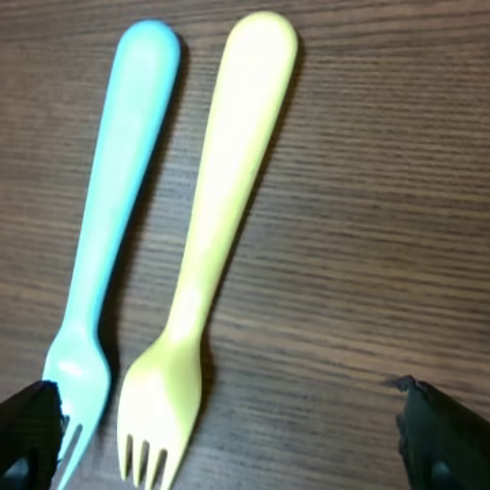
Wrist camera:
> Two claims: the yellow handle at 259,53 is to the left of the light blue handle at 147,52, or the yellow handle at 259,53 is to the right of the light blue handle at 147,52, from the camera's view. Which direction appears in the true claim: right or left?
Right.
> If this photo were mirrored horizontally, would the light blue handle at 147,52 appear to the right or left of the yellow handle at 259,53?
Right.
